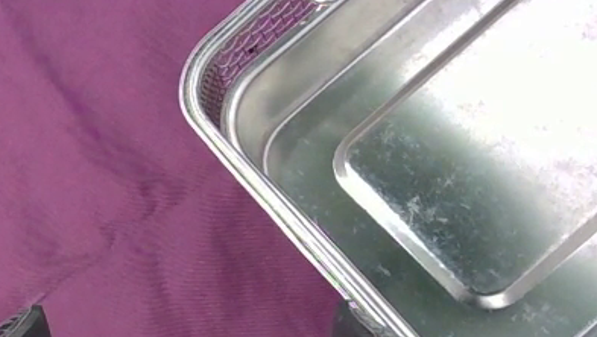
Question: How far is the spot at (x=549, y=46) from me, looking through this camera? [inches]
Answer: 11.7 inches or so.

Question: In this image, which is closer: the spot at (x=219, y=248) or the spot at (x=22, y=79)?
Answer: That's the spot at (x=219, y=248).

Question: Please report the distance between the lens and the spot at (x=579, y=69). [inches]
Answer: Roughly 11.5 inches from the viewpoint.

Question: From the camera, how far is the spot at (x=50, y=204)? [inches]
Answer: That's 11.9 inches.

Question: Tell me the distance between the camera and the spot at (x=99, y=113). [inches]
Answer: It's about 12.6 inches away.

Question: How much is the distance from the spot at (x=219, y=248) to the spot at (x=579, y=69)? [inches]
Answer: Around 6.4 inches.

